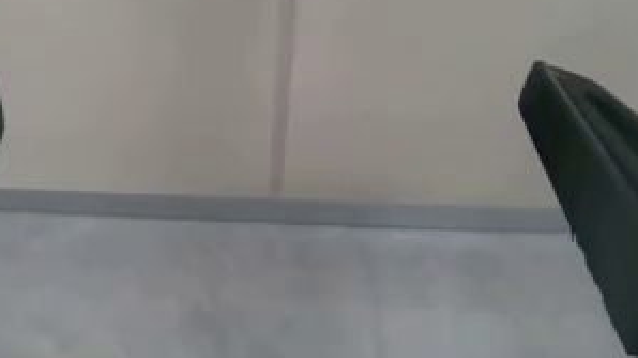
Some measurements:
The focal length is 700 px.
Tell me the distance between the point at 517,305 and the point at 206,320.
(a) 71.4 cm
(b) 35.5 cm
(b)
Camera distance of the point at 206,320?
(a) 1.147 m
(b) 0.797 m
(b)
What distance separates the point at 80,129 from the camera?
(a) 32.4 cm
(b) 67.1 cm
(b)
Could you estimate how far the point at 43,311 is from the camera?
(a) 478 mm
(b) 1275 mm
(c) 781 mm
(c)
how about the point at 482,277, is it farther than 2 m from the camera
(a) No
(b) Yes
(a)
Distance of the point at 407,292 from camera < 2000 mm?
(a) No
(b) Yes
(b)
